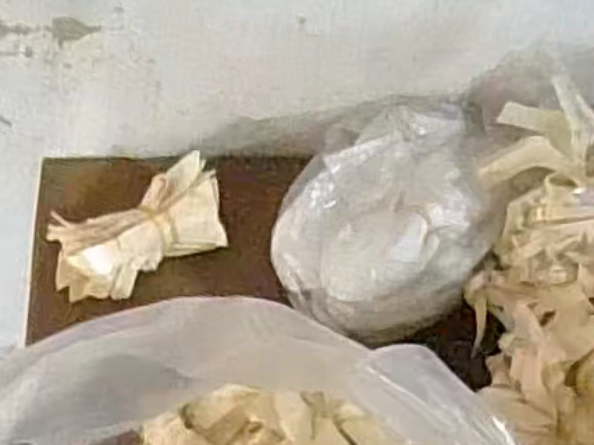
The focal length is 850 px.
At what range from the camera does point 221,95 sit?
0.832m

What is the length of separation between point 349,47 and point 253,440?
36.4 cm

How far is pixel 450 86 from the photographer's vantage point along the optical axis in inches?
33.15

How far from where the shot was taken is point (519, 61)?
0.815 m

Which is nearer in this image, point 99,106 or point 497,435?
point 497,435

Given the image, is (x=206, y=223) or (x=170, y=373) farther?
(x=206, y=223)

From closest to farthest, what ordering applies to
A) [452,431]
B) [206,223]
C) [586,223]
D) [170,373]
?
1. [170,373]
2. [452,431]
3. [586,223]
4. [206,223]

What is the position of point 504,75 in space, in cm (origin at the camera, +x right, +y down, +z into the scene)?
(20.1, -14.2, 82.6)

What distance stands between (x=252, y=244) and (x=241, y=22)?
222 mm

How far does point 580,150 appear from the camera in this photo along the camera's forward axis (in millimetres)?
790

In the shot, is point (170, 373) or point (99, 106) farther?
point (99, 106)

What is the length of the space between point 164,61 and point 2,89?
6.22 inches

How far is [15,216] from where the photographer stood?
958 millimetres

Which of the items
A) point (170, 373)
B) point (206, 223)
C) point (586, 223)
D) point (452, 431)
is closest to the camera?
point (170, 373)

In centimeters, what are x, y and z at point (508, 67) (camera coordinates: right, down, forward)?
(20.4, -15.0, 82.3)

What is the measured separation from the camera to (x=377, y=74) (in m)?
0.821

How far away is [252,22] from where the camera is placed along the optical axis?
758 millimetres

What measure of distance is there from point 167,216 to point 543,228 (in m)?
0.347

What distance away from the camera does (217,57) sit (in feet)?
2.600

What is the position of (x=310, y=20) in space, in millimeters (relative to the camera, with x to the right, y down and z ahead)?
(12, -180, 759)

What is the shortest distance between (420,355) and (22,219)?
0.554 m

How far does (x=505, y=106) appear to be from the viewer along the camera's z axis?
0.835 m

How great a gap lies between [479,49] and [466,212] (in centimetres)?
16.0
